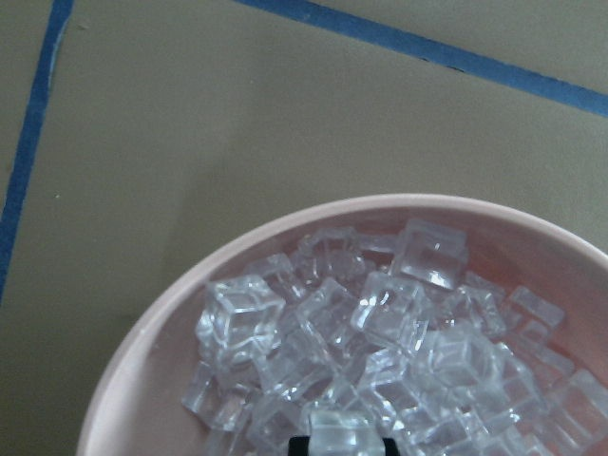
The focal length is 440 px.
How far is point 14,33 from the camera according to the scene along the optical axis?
21.3cm

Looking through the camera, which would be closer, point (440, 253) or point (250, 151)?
point (440, 253)

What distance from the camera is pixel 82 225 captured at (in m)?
0.223

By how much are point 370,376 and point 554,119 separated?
157 millimetres

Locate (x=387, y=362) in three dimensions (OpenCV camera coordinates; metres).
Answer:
(0.030, 0.050, 0.162)

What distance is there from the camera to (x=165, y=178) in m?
0.220

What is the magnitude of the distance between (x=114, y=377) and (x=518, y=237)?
13.0 cm

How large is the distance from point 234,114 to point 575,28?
0.172 m

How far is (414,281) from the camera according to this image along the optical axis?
0.536 feet

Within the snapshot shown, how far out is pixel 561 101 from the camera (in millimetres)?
217

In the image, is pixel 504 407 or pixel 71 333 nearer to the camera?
pixel 504 407

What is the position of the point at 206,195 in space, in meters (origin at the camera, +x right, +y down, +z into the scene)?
(-0.050, -0.016, 0.221)

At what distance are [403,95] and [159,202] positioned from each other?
0.133 metres

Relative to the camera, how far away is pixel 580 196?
22.2 cm

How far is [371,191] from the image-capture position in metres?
0.221

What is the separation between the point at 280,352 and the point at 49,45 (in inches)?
7.28

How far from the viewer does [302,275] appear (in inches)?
6.80

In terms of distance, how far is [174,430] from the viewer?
18.8 centimetres

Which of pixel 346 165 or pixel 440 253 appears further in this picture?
pixel 346 165

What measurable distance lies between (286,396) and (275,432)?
2.1 centimetres

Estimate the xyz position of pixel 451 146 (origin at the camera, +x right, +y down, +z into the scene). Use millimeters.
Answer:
(73, -40, 219)
